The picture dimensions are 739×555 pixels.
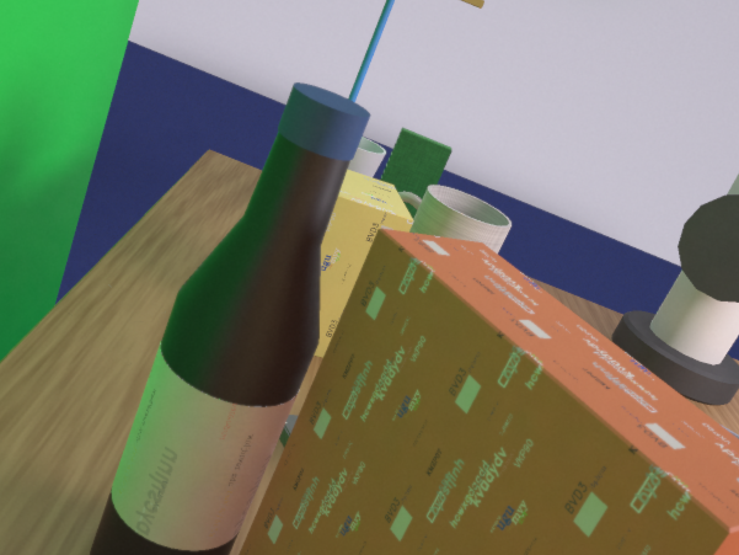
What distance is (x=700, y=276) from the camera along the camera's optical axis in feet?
2.775

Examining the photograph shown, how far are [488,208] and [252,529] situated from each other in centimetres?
53.5

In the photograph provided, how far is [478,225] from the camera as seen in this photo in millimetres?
754

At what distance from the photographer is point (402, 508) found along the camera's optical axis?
28.1 centimetres

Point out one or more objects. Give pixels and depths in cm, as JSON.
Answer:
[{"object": "box", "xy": [498, 489], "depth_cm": 25.0}, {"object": "bottle", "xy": [226, 373], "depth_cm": 31.0}]

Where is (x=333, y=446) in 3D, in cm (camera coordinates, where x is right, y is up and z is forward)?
(-1.3, -6.4, 31.2)

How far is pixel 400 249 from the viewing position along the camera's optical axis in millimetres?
291

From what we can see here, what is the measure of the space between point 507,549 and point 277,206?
142mm

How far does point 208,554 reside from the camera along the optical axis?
0.351 m

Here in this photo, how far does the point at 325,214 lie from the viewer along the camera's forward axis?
1.014 ft

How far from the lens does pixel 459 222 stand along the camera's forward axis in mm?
754

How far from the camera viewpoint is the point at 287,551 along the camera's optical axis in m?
0.330

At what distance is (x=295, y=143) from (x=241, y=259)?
0.048 m

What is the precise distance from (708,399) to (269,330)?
2.257 ft

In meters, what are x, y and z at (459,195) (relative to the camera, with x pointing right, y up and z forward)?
(0.090, 0.082, 0.830)
